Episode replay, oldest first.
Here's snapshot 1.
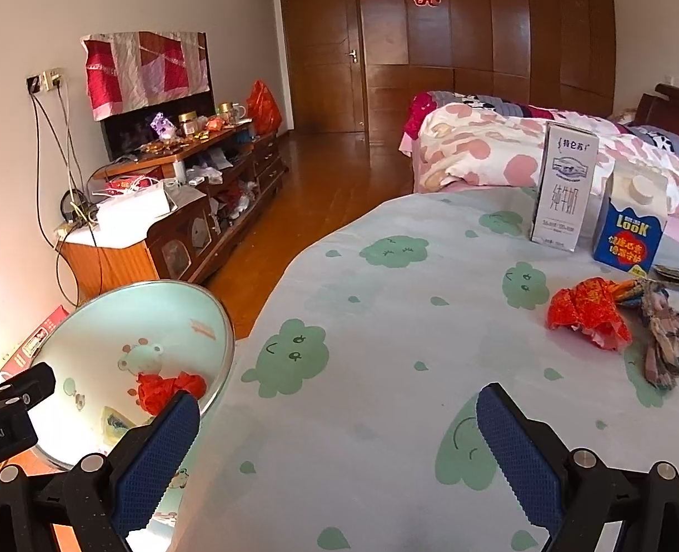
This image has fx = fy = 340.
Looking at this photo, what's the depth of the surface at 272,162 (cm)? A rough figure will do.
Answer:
The depth is 210 cm.
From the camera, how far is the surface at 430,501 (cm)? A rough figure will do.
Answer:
It's roughly 13 cm from the lens.
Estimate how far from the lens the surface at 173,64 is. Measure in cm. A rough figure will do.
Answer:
Somewhere near 132 cm.
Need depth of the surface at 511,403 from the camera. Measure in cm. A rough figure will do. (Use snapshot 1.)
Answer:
9 cm or so.
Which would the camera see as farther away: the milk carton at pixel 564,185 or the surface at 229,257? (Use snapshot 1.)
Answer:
The surface at 229,257, by depth.
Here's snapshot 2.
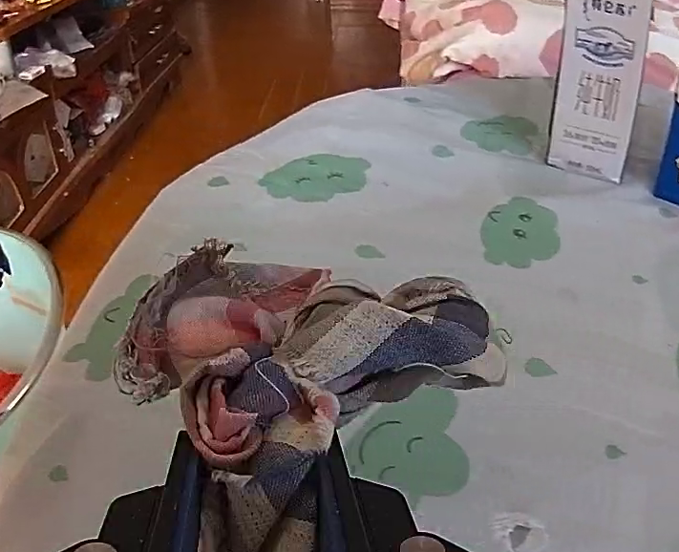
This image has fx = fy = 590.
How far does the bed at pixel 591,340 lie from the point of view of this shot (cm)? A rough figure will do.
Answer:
Close to 25 cm.
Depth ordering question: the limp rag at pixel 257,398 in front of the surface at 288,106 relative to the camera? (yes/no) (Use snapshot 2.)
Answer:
yes
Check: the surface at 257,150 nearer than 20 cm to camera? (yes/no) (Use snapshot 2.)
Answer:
no
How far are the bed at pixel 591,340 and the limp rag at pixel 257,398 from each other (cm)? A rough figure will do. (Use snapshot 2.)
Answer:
roughly 20 cm
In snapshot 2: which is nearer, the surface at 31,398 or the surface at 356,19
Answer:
The surface at 31,398 is closer.
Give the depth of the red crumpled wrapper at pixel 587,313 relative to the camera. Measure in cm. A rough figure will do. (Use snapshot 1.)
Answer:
Depth: 20 cm.
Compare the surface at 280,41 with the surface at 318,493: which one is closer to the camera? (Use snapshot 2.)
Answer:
The nearer one is the surface at 318,493.
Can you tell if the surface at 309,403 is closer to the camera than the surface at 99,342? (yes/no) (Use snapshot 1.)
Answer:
yes
